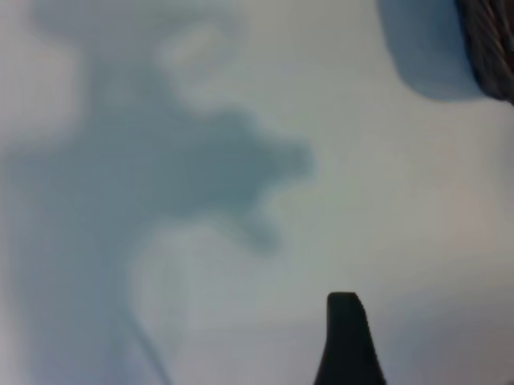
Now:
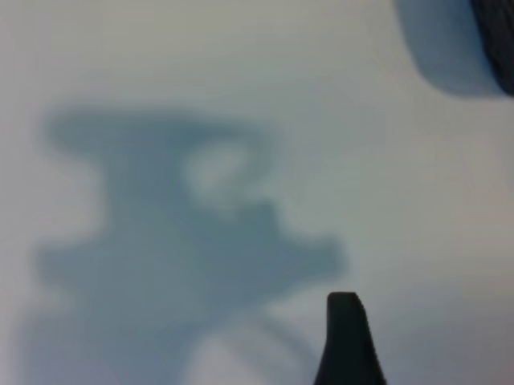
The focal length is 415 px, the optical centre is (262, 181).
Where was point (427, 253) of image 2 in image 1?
[417, 288]
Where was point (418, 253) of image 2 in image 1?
[410, 287]
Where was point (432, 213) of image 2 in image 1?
[424, 253]
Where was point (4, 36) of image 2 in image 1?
[36, 94]
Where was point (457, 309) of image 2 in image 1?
[439, 333]
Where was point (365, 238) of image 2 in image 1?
[365, 274]
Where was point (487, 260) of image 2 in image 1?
[469, 292]
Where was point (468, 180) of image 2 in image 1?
[459, 223]
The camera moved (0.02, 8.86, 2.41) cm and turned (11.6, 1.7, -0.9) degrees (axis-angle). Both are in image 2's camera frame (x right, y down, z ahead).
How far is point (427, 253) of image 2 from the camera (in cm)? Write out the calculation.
Same point in image 1: (417, 288)
Lens distortion: small
With the camera's turn undone = (417, 288) rotated by (-11.6, -1.7, 0.9) degrees = (412, 385)
Disparity in y = 385 - 253 = 132 px
Pixels from centre = 385 - 181 = 204 px
Depth = (focal length * move down - pixels from centre * move ahead) / disparity = (415 * 8.86 - 204 * 2.41) / 132 = (3676.9 - 491.64) / 132 = 3185.26 / 132 = 24.1 cm
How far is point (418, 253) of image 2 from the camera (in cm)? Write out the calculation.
Same point in image 1: (410, 287)
Lens distortion: small
With the camera's turn undone = (410, 287) rotated by (-11.6, -1.7, 0.9) degrees = (405, 384)
Disparity in y = 384 - 253 = 131 px
Pixels from centre = 384 - 181 = 203 px
Depth = (focal length * move down - pixels from centre * move ahead) / disparity = (415 * 8.86 - 203 * 2.41) / 131 = (3676.9 - 489.23) / 131 = 3187.67 / 131 = 24.3 cm
